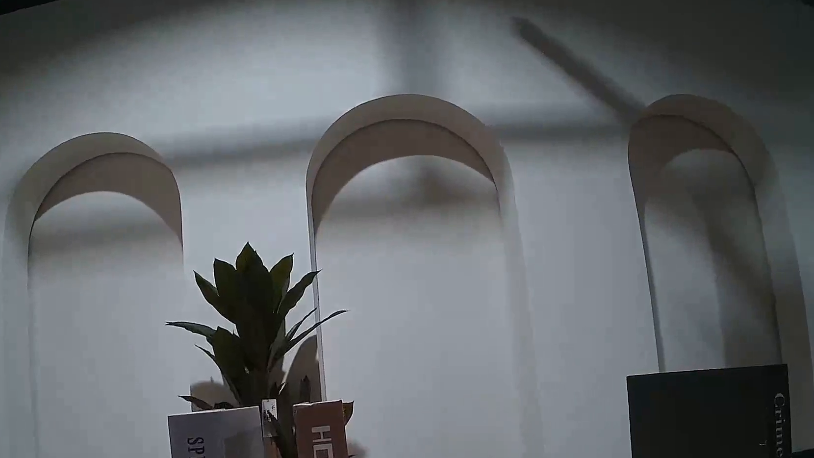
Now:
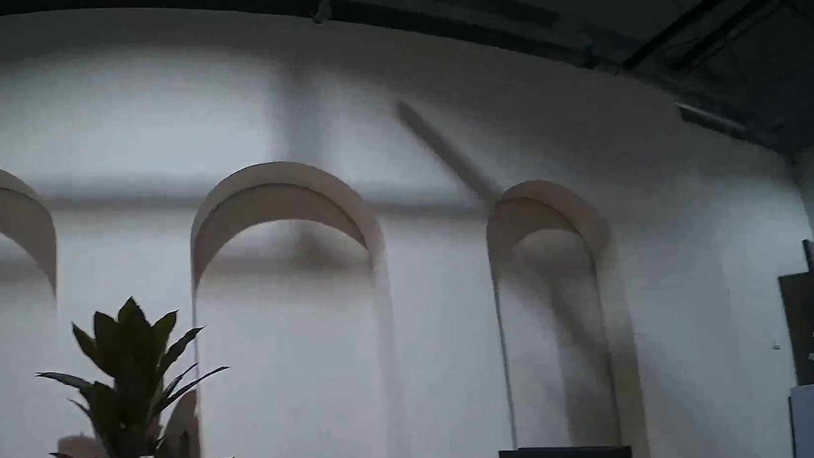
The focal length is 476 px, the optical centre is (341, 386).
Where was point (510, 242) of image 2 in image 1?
[656, 164]
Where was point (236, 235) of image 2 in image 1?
[354, 176]
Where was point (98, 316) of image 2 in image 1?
[218, 264]
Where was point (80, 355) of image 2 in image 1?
[205, 304]
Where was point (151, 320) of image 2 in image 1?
[268, 265]
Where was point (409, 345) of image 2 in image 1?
[540, 282]
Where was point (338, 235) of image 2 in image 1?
[461, 168]
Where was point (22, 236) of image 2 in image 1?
[149, 196]
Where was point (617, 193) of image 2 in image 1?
[770, 108]
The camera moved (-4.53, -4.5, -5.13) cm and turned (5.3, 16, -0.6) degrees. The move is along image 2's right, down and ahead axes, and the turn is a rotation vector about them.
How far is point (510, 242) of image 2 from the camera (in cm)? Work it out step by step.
In image 1: (656, 164)
Lens distortion: too large to triangulate
Depth ≈ 238.4 cm
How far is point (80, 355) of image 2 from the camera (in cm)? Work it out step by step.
In image 1: (205, 304)
Lens distortion: too large to triangulate
Depth ≈ 167.5 cm
